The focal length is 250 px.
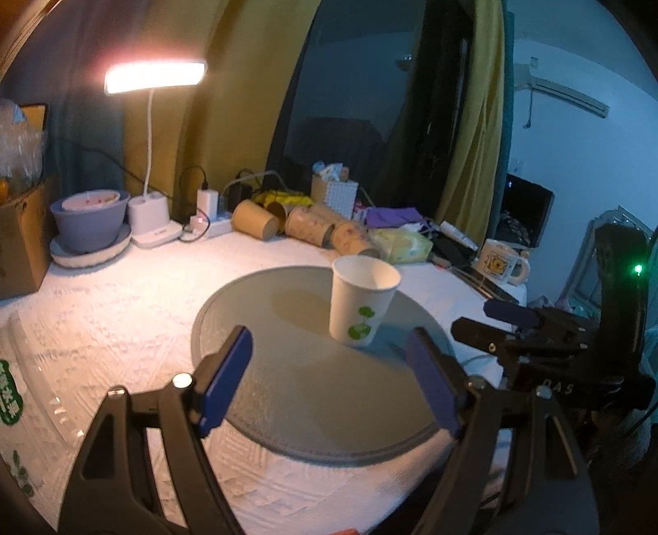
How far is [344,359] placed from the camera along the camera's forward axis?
24.5 centimetres

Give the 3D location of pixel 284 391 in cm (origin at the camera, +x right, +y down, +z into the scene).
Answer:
(-3.6, 10.5, 19.7)

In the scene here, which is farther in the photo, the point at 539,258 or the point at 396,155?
the point at 539,258

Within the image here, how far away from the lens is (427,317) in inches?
13.38

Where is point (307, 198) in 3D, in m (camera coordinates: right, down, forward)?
(-0.047, -0.177, 0.614)

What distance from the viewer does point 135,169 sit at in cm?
34.6

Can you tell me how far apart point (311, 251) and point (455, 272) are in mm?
316

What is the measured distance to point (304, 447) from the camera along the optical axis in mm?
152

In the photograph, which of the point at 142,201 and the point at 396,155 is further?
the point at 396,155

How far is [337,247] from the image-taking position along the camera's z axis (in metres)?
0.470

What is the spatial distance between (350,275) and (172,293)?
0.223 meters

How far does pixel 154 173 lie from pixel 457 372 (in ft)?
1.733

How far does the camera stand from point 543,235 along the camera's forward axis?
149.5cm

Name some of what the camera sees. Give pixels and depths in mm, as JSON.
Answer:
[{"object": "mat", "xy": [296, 395], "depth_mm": 195}]

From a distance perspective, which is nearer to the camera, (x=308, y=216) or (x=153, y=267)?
(x=153, y=267)

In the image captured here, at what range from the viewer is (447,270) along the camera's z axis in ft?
1.712

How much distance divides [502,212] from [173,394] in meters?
2.125

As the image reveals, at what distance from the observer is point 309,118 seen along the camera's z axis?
742 mm
